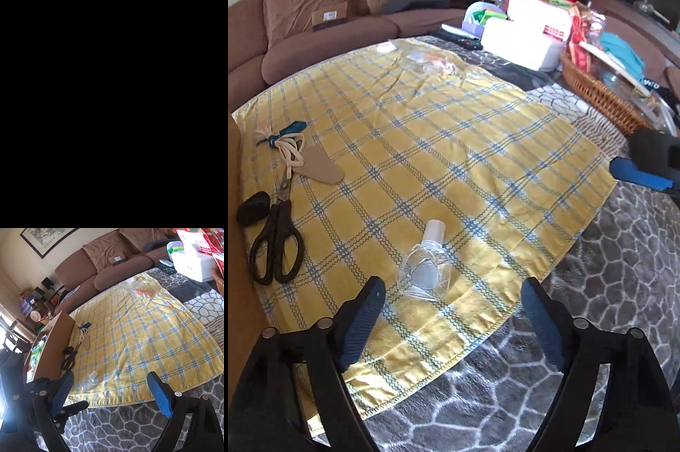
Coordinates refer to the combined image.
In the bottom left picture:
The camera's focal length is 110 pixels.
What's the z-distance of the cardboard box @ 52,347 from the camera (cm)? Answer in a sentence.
In this image, the depth of the cardboard box @ 52,347 is roughly 32.1 cm.

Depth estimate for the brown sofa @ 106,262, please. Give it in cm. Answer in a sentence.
The camera sees the brown sofa @ 106,262 at a depth of 112.6 cm.

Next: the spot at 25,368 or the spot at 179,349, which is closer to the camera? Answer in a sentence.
In the depth comparison of the spot at 25,368 and the spot at 179,349, the closer one is the spot at 179,349.

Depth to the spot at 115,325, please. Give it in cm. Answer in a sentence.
From the viewpoint of this photo, the spot at 115,325 is 31.6 cm away.

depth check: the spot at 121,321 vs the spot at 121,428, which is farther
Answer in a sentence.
Between the spot at 121,321 and the spot at 121,428, the more distant from the lens is the spot at 121,321.

